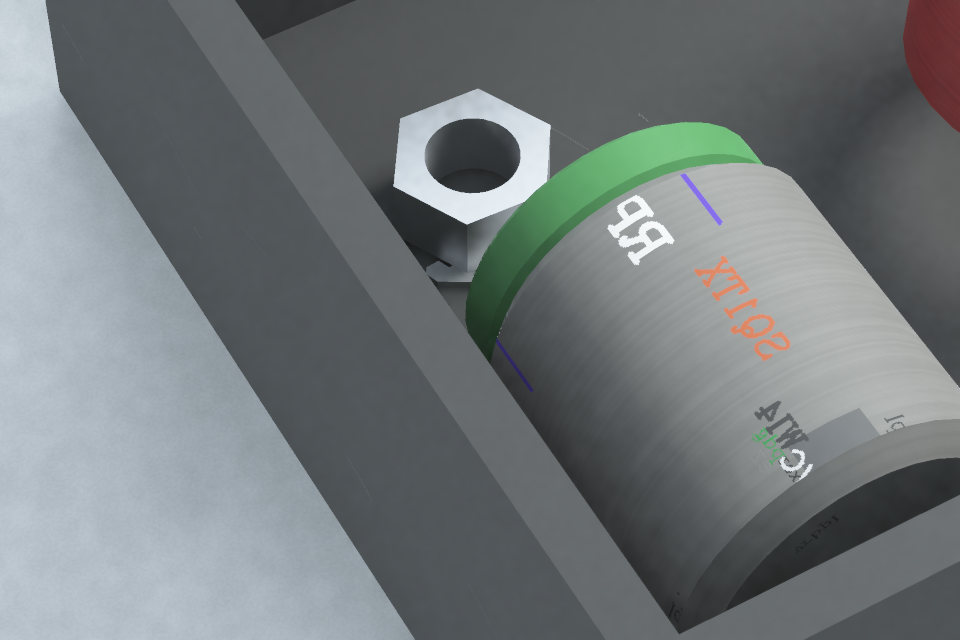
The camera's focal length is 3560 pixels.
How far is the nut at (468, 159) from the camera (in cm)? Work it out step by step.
Physical size ≈ 4.3 cm
Edge pixels: (422, 248), (500, 100)
Apparent size = sqrt((500 - 422)^2 + (248 - 100)^2) = 167 px
Distance = focal length * physical size / apparent size = 3560 * 4.3 / 167 = 91.7 cm
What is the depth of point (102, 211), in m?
0.925
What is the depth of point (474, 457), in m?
0.737
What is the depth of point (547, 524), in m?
0.723
